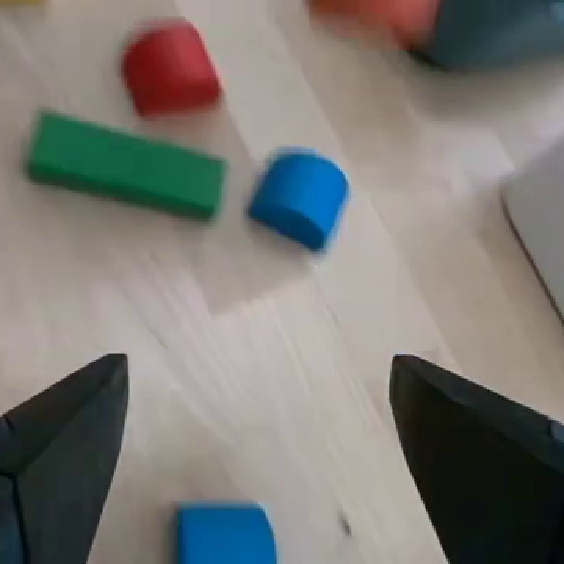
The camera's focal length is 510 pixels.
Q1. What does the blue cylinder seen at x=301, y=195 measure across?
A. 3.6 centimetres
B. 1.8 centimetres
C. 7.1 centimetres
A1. A.

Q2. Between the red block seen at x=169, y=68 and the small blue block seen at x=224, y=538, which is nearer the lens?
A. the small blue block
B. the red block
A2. A.

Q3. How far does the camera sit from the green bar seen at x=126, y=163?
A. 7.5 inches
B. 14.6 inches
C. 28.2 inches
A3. A.

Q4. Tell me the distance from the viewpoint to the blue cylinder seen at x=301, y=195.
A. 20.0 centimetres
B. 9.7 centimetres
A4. A.

